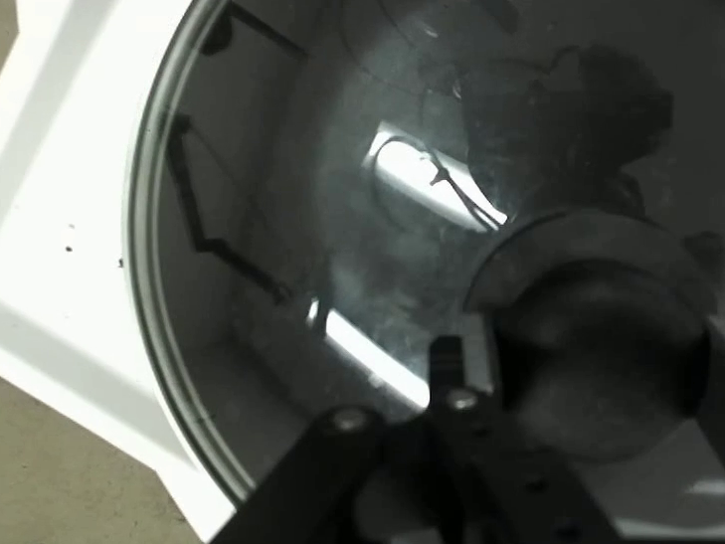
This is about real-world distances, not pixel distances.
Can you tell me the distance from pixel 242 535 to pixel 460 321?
7.7 cm

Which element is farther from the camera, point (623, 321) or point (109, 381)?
point (109, 381)

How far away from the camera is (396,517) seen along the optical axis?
11.6cm

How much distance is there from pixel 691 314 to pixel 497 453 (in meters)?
0.070

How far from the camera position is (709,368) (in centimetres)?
14.8

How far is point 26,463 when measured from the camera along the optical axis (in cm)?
150.8

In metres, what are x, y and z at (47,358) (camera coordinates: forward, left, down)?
(0.378, 0.152, 0.042)

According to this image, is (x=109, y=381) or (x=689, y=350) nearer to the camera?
(x=689, y=350)

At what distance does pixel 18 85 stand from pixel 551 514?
306mm

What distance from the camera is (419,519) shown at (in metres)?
0.118

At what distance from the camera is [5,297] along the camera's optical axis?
0.382 m

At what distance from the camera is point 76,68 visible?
12.96 inches

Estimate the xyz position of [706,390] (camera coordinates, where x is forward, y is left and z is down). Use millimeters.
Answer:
(149, -74, 26)

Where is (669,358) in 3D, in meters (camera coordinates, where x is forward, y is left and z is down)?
(0.145, -0.064, 0.018)

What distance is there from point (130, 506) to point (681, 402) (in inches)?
59.26

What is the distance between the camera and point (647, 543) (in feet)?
0.300

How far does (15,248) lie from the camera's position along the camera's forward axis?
37.1 cm

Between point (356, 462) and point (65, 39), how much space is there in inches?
10.68

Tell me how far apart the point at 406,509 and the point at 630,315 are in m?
0.063

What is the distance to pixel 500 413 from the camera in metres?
0.120
